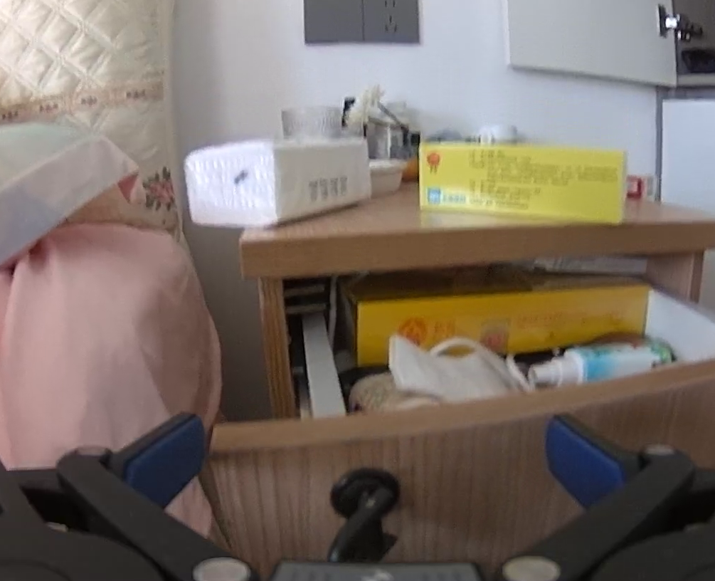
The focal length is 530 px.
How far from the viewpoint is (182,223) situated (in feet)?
2.362

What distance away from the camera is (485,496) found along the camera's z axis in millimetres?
170

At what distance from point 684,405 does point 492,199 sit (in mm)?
240

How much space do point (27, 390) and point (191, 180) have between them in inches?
8.56

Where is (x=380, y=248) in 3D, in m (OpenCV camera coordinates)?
(0.014, -0.026, 0.328)

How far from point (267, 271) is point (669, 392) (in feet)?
0.771

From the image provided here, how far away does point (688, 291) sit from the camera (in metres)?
0.399

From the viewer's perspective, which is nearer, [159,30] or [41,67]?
[41,67]

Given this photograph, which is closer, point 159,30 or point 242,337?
point 159,30

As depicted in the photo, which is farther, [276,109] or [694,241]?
[276,109]

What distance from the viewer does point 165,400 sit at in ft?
1.152

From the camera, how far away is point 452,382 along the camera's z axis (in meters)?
0.340

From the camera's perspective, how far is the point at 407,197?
0.497 metres

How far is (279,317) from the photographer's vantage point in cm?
35.6

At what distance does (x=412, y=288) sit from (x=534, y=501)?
22.8cm

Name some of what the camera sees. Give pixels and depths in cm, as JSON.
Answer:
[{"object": "drawer", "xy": [494, 462], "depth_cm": 16.7}, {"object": "yellow box", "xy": [498, 313], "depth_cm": 38.9}, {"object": "nightstand", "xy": [484, 238], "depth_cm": 33.7}]

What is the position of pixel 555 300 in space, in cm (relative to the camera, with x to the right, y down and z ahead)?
(15.8, 0.8, 40.0)

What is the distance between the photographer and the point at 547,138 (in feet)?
2.634
